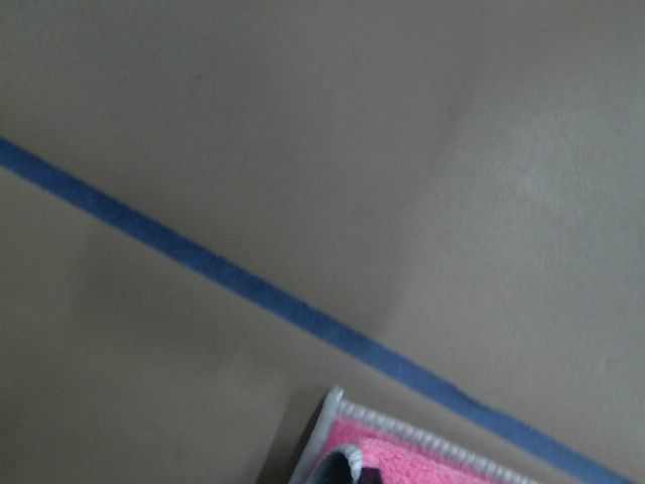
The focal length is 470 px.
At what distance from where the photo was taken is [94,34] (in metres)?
0.20

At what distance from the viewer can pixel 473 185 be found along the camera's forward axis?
0.21 m

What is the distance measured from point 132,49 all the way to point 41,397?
5.69 inches

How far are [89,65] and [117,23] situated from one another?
0.02m

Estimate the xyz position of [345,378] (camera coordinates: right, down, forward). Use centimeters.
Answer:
(0.9, 5.5, 19.4)

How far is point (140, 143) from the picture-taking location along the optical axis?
0.19 metres

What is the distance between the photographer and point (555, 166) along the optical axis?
216 mm

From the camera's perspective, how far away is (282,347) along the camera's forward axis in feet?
0.63

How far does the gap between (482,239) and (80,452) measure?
185mm

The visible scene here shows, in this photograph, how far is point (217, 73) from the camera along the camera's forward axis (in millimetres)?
200

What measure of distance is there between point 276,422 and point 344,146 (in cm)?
11.9

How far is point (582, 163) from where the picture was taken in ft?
0.71

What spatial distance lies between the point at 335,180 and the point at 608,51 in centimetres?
14.9

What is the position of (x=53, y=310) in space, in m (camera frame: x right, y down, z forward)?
(-0.105, 0.026, 0.183)

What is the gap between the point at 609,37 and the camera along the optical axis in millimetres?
226

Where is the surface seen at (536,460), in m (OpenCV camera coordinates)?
(0.092, 0.093, 0.201)

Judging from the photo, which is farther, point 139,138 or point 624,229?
point 624,229

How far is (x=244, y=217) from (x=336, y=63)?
0.262 ft

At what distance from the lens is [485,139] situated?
0.21 meters

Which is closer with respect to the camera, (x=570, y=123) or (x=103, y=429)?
(x=103, y=429)

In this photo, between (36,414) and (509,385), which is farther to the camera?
(509,385)
